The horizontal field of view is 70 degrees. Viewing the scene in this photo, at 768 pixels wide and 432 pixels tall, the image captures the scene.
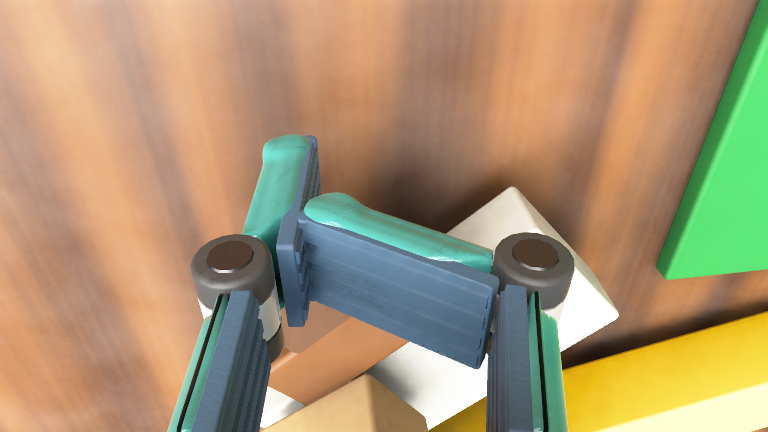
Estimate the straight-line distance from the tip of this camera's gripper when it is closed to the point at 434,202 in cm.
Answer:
7.3

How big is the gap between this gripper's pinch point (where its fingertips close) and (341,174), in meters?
0.057

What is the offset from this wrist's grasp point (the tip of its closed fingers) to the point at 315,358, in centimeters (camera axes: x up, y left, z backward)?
(-4.8, 1.5, -3.9)

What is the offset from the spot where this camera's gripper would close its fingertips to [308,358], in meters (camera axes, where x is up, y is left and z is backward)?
(-0.048, 0.017, -0.038)

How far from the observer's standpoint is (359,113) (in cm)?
17.8

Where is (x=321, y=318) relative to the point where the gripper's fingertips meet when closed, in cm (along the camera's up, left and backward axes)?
(-3.3, 1.2, -2.8)

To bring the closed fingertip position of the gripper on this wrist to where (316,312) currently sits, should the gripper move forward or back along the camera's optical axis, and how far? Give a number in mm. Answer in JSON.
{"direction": "forward", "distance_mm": 26}

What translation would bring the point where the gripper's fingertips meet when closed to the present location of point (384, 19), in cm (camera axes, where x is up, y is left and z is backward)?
(5.5, -0.7, -2.4)

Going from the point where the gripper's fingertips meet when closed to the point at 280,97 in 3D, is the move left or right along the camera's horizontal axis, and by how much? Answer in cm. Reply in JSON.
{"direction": "left", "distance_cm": 2.5}

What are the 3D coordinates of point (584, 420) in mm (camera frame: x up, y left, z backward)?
(-89, -88, -239)

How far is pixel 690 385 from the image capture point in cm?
24.0

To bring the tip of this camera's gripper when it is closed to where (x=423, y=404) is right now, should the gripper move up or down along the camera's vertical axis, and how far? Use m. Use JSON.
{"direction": "down", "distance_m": 0.076}

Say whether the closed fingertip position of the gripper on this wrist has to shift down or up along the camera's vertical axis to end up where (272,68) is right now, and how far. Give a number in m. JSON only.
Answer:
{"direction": "up", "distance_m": 0.042}

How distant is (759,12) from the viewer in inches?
6.73

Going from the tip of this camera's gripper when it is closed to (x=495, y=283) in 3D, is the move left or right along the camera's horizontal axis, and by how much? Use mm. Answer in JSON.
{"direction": "right", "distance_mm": 27}

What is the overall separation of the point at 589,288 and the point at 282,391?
0.359 ft

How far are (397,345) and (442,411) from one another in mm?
59

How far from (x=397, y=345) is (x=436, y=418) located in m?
0.062

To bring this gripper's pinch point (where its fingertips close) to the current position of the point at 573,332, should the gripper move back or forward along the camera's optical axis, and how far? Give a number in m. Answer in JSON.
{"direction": "forward", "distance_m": 0.063}

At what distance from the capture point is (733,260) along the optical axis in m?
0.230
